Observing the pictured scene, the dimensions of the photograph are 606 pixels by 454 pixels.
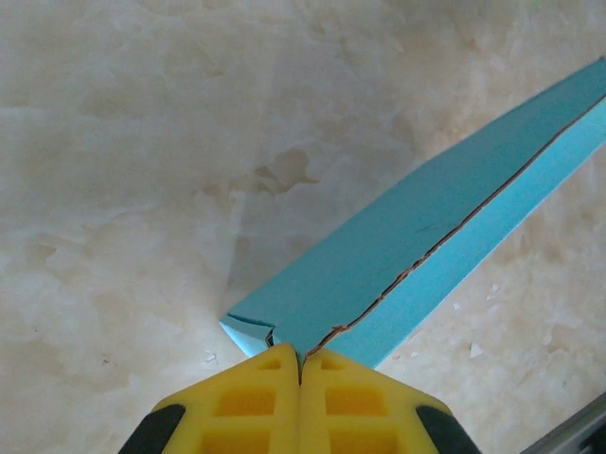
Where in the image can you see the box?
(426,227)

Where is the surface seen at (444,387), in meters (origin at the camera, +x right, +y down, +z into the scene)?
(0.117, 0.124, 0.292)

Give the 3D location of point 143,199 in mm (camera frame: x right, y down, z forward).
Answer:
(-89, -18, 216)

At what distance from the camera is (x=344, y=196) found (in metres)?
0.268

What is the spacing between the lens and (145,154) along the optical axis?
0.713 ft

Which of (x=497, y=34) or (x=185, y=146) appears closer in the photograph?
(x=185, y=146)

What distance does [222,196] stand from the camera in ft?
0.768

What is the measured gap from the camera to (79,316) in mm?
199

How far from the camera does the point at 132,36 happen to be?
0.219 metres

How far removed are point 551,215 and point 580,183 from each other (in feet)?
0.199

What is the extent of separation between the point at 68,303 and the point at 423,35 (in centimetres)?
32.4

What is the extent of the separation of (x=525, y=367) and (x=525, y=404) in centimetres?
3.2

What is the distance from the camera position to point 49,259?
0.196 metres

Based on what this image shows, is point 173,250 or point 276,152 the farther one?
point 276,152

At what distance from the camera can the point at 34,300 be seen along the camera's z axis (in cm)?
19.2

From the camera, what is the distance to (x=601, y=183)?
0.392 m

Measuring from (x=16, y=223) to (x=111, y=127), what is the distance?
71mm

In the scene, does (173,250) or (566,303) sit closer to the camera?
(173,250)
